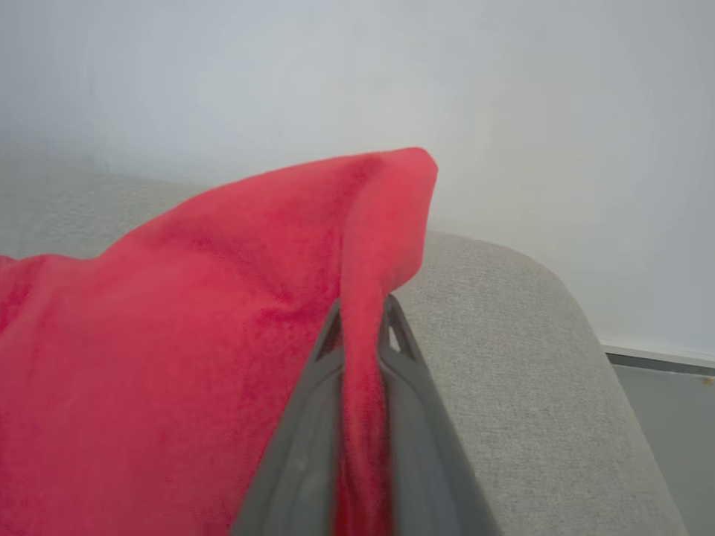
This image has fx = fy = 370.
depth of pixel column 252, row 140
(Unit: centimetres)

Estimated at 40.4 centimetres.

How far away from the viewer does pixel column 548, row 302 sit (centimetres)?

The camera is 29.7 centimetres from pixel column 548, row 302.

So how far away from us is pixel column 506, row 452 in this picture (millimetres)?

186 millimetres from the camera.

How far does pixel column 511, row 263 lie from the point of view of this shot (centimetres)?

33.5 centimetres, roughly.

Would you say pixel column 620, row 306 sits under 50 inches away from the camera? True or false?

True.

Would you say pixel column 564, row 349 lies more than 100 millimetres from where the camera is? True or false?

True.

